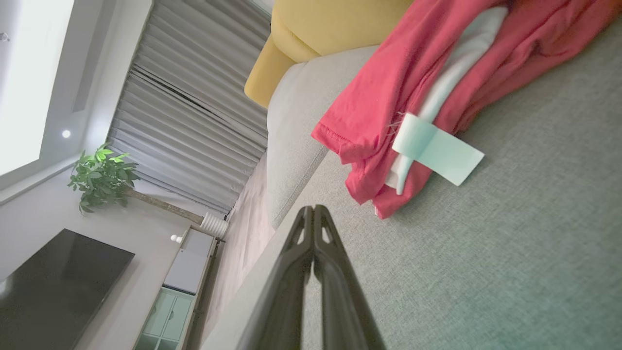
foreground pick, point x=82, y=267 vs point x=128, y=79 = Point x=82, y=267.
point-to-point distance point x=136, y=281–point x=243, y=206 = 139 cm.
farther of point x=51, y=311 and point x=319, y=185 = Point x=51, y=311.
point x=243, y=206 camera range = 321 cm.
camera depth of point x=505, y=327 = 11 cm.
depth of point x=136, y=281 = 242 cm.
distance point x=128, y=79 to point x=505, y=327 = 424 cm.
